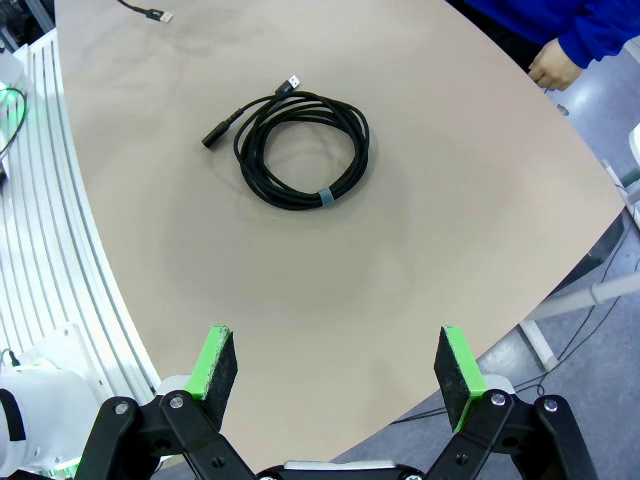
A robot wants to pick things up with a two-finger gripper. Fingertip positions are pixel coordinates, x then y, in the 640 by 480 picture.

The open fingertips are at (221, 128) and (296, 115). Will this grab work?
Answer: No

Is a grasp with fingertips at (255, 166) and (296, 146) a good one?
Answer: No

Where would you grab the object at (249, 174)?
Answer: [[244, 102], [283, 133]]

